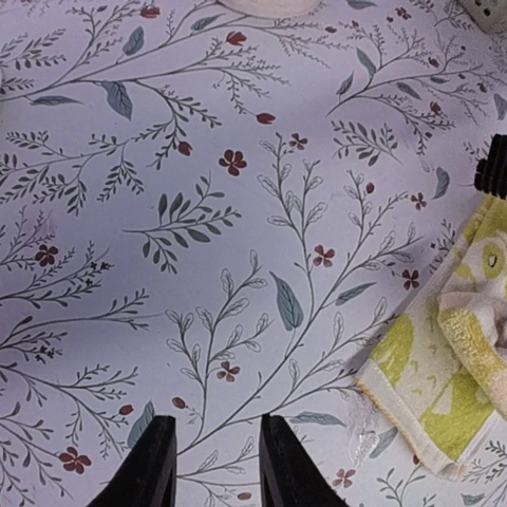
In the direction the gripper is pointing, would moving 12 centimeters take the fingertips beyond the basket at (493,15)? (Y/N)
N
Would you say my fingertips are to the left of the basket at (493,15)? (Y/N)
Y
